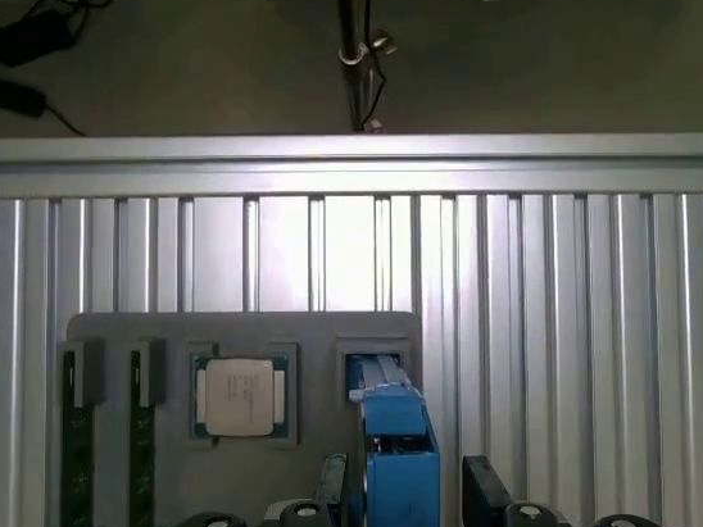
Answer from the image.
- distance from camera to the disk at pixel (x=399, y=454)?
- 13.7 cm
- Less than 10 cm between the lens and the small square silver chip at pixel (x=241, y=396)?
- no
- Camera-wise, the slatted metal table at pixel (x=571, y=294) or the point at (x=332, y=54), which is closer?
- the slatted metal table at pixel (x=571, y=294)
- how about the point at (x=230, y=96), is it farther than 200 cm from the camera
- no
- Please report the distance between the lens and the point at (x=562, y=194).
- 30.3 cm
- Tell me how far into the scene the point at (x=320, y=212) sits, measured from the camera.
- 30.6 cm
